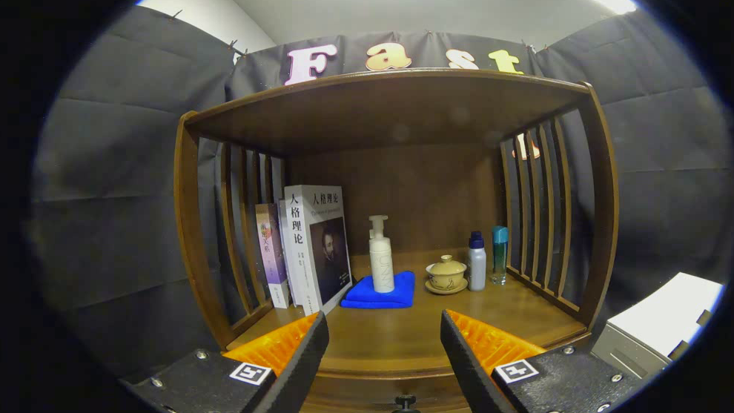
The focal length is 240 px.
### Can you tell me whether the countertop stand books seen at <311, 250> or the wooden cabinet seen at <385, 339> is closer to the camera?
the wooden cabinet

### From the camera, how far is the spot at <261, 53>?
104.4 cm

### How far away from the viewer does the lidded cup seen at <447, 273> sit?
41.4 cm

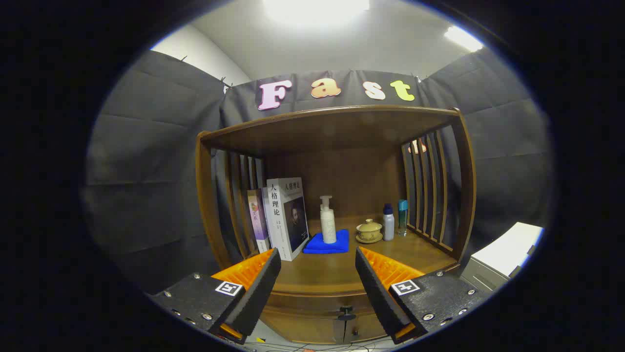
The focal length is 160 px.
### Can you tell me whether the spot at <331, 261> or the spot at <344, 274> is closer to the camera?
the spot at <344, 274>

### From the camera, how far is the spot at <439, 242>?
29.6 cm

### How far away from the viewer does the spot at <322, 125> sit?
29.3 cm

